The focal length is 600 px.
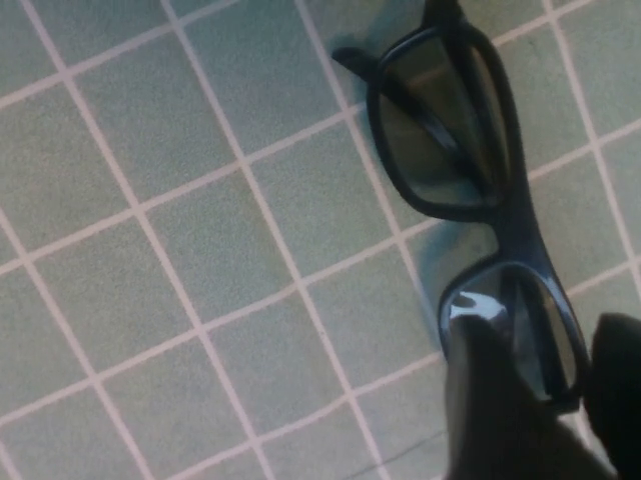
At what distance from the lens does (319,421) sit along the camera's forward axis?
8.93 inches

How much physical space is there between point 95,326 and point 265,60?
108mm

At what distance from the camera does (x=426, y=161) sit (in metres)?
0.215

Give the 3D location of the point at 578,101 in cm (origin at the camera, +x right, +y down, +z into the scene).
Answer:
(9.7, -5.3, 22.0)

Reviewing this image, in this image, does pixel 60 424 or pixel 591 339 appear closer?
pixel 60 424

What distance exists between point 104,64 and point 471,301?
15.0 centimetres

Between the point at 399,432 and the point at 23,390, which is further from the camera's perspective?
the point at 399,432

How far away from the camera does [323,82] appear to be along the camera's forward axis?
8.09 inches

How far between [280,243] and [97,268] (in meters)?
0.063

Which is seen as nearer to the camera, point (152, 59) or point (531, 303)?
point (152, 59)

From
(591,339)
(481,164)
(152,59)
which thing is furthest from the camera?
(591,339)

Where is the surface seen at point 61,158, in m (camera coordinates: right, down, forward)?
(-0.081, -0.029, 0.197)

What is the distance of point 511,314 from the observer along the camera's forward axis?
0.735ft

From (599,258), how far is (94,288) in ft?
0.610

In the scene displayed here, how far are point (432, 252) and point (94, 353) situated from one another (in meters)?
0.125

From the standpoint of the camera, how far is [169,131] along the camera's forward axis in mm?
201

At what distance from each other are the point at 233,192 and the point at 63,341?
77 millimetres

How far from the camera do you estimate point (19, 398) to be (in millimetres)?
209

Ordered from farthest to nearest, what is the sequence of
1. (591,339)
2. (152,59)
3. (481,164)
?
(591,339), (481,164), (152,59)

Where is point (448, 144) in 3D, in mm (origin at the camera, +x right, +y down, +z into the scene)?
(48, -36, 214)

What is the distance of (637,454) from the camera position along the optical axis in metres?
0.105

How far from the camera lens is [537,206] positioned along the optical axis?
0.739 ft

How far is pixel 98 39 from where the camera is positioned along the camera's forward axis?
7.59 inches
